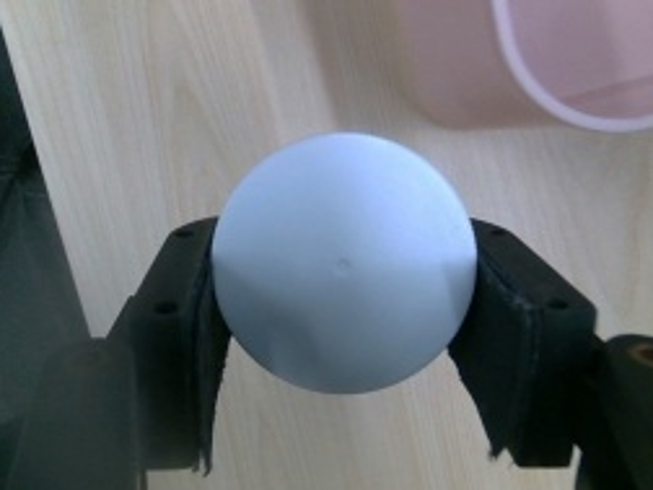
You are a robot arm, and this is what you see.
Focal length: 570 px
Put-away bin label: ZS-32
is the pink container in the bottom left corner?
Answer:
No, it's at the top right.
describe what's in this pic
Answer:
A black gripper is holding a smooth, round, pale blue object above a light wood-grain surface, with part of a pink container at the top right.
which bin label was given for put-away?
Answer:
ZS-32
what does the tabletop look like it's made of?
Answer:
It looks like light wood or a wood-grain laminate.
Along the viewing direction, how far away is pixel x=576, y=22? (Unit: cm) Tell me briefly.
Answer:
It's roughly 23.9 centimeters from the lens.
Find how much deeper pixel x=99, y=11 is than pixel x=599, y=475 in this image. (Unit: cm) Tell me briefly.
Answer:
It's 16.3 centimeters deeper.
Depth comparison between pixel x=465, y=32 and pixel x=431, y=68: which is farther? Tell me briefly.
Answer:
I'd go with pixel x=431, y=68.
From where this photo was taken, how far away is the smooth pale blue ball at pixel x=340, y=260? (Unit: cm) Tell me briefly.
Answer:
8.3 centimeters from the camera.
